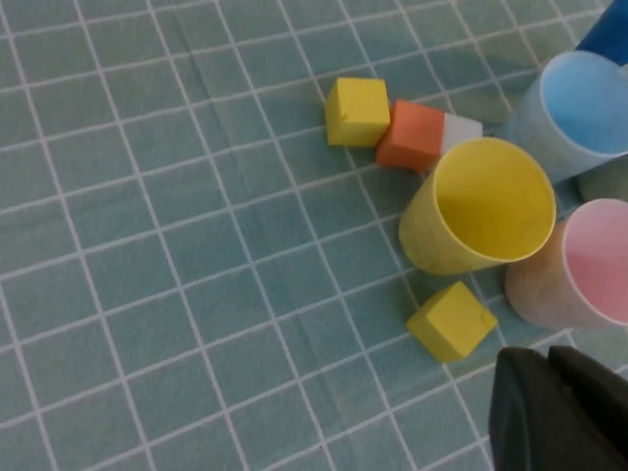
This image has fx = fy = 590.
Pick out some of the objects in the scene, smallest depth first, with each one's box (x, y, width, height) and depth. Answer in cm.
- yellow cube: [406, 282, 91, 80]; 36.9 cm
- yellow cup: [399, 137, 157, 138]; 39.6 cm
- yellow cube: [325, 78, 66, 68]; 40.2 cm
- orange cube: [376, 100, 69, 72]; 40.5 cm
- pink cup: [505, 199, 123, 129]; 41.2 cm
- white cube: [441, 113, 42, 43]; 42.4 cm
- light blue cup: [497, 51, 131, 132]; 42.7 cm

